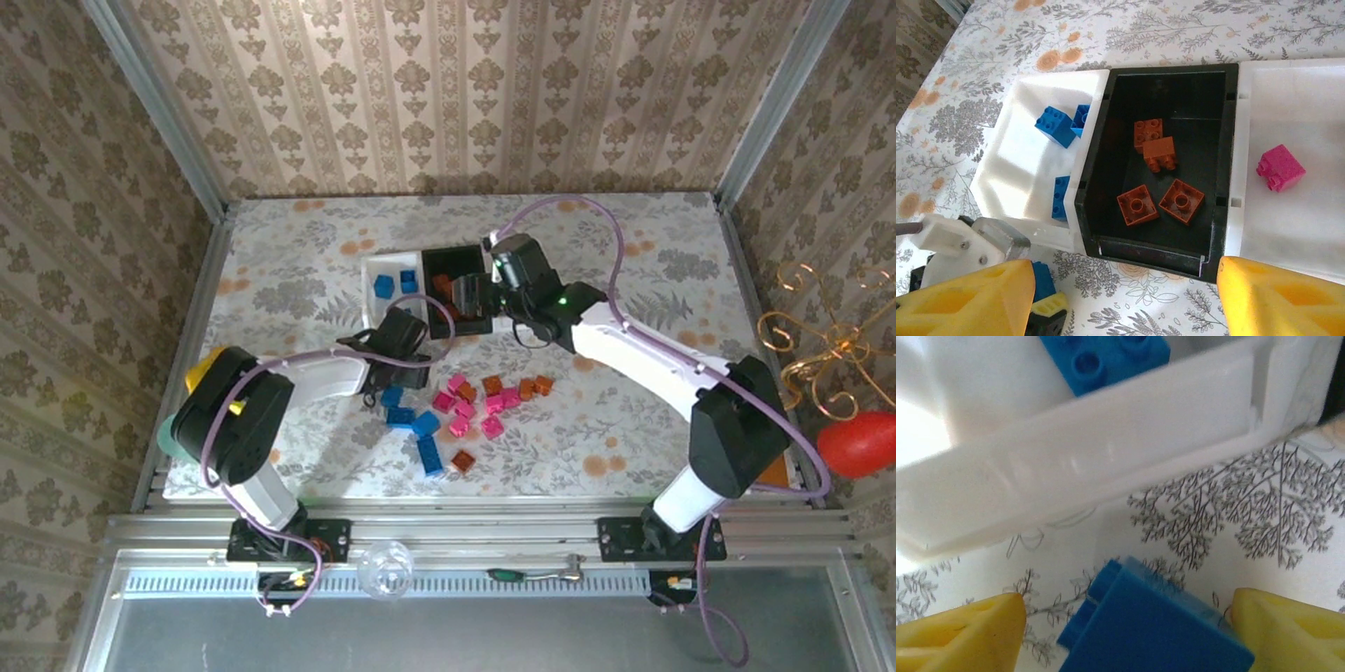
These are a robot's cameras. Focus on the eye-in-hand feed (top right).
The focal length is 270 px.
Prompt: From the camera's point of view, is the point at column 1068, row 216 more than 100 mm away?
Response: yes

Prompt: Find the distance between the black tray at column 1197, row 112 and the point at column 1051, row 195. Tell me briefly.
Response: ~195 mm

Prompt: the depth at the point at column 1314, row 294? Tell me briefly.
Response: Looks like 68 mm.

